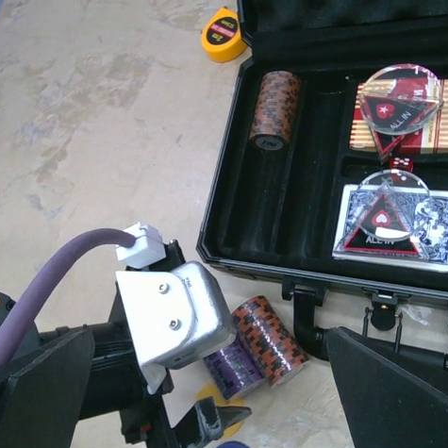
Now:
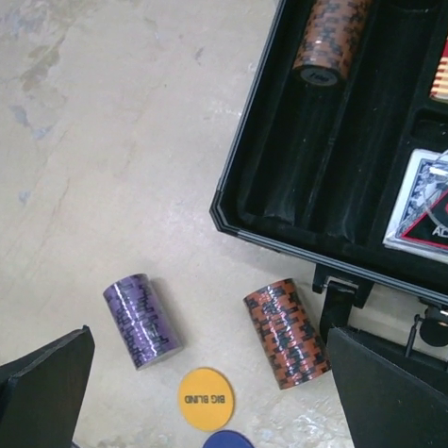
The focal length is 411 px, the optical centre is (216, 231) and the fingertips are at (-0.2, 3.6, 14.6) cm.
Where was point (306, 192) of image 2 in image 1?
[270, 227]
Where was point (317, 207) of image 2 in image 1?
[280, 238]
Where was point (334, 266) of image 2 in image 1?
[297, 274]
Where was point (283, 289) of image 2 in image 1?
[258, 302]
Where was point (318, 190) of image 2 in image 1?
[278, 223]
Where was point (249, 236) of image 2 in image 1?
[228, 262]
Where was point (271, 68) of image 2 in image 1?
[233, 141]
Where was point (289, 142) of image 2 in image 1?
[253, 193]
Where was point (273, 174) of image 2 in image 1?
[243, 217]
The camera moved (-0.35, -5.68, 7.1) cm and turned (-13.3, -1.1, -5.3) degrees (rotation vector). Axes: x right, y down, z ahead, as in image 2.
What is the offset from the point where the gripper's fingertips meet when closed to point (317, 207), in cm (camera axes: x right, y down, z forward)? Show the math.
In image 1: (280, 238)
Lens distortion: small
Without the rotation = (280, 238) rotated by (13.3, 1.1, 5.3) degrees = (293, 148)
Shift in y = 148 − 207 = -59 px
Pixels from centre = 148 − 231 = -83 px
Depth = (focal length × move down − pixels from centre × move ahead) / shift = (411 × (-5.68) − (-83) × 7.1) / (-59) = (-2334.48 − (-589.3)) / (-59) = -1745.18 / (-59) = 29.6 cm
Right of the camera = (x − centre x) × depth / focal length = (317 − 216) × 29.6 / 411 = 7.3 cm
Down from the camera = (y − centre y) × depth / focal length = (207 − 231) × 29.6 / 411 = -1.7 cm
Offset = (right, down, depth) − fingertips = (7.3, -1.7, 29.6) − (-0.2, 3.6, 14.6) = (7.5, -5.3, 15.0) cm
Would closing now pinch that exact spot? no
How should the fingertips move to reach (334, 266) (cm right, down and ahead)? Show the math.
In image 1: (297, 274)
Lens distortion: small
Without the rotation = (297, 274) rotated by (13.3, 1.1, 5.3) degrees = (305, 186)
Shift in y = 186 − 266 = -80 px
Pixels from centre = 186 − 231 = -45 px
Depth = (focal length × move down − pixels from centre × move ahead) / shift = (411 × (-5.68) − (-45) × 7.1) / (-80) = (-2334.48 − (-319.5)) / (-80) = -2014.98 / (-80) = 25.2 cm
Right of the camera = (x − centre x) × depth / focal length = (334 − 216) × 25.2 / 411 = 7.2 cm
Down from the camera = (y − centre y) × depth / focal length = (266 − 231) × 25.2 / 411 = 2.1 cm
Offset = (right, down, depth) − fingertips = (7.2, 2.1, 25.2) − (-0.2, 3.6, 14.6) = (7.4, -1.5, 10.6) cm
Would closing now pinch that exact spot? no
